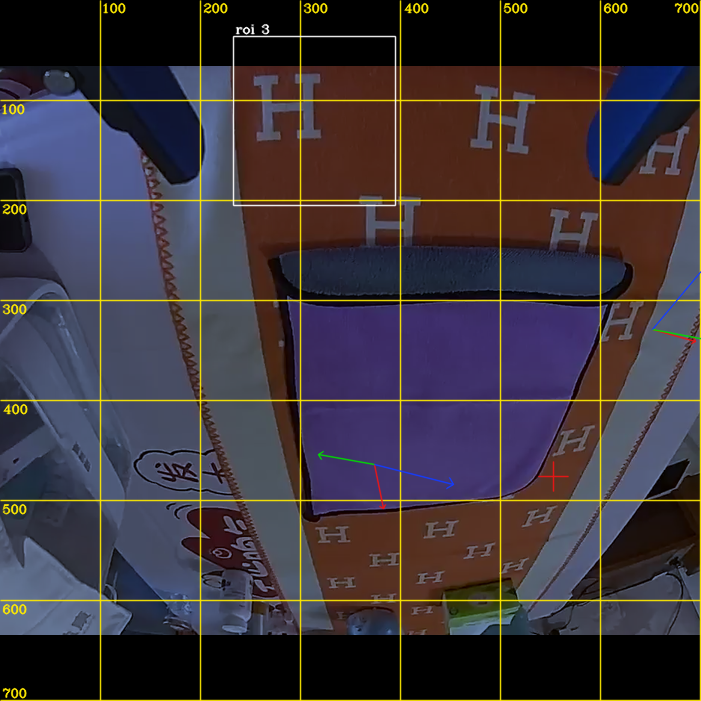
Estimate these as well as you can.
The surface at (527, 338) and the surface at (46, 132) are 17.5 in apart.
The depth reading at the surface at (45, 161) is 11.0 in.
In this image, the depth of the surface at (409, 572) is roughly 27.1 in.
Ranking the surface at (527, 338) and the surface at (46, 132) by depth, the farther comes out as the surface at (527, 338).
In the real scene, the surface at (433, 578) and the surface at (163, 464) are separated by 19.3 in, point to point.
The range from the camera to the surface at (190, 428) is 18.0 in.
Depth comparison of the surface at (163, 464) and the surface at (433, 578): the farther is the surface at (433, 578).
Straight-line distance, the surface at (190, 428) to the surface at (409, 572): 17.6 in.
